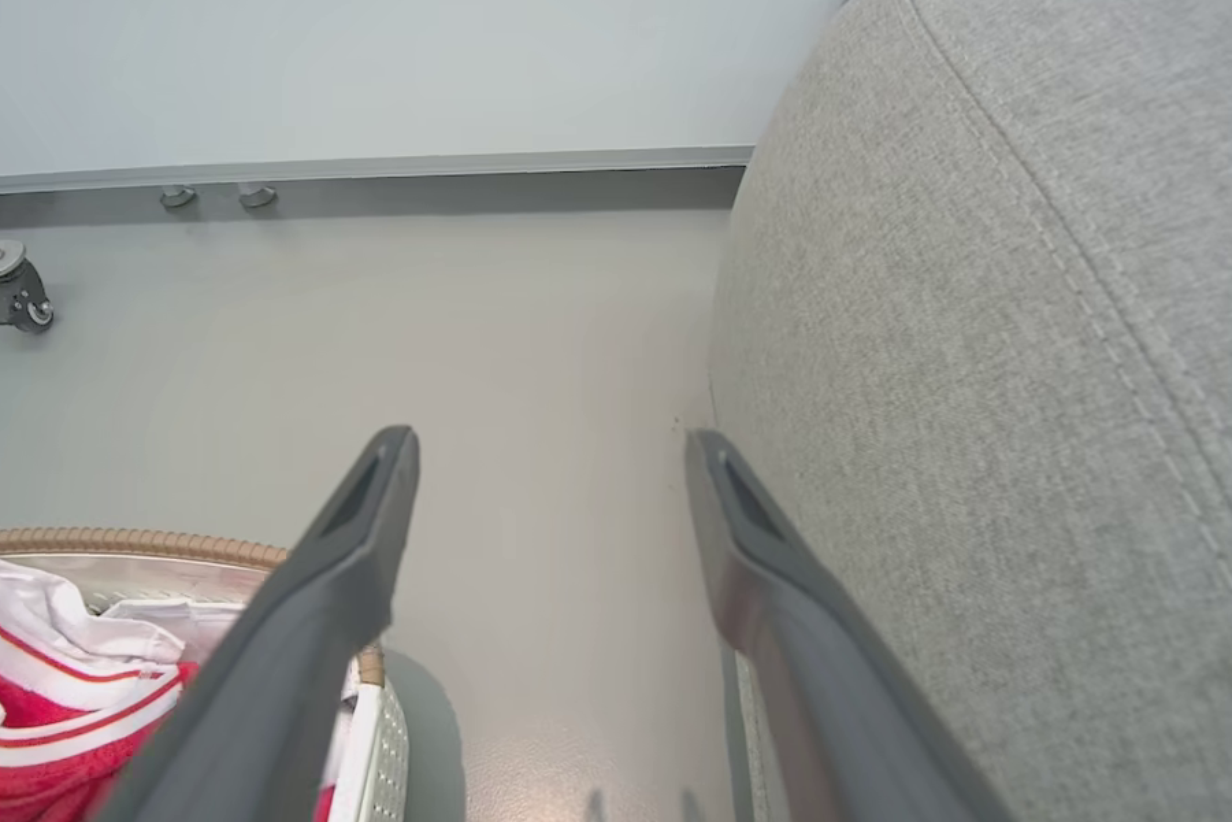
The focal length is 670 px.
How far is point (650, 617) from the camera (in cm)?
41.8
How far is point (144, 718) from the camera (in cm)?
31.3
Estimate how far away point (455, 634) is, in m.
0.423
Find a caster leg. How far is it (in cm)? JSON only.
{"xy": [18, 307], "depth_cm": 59.7}
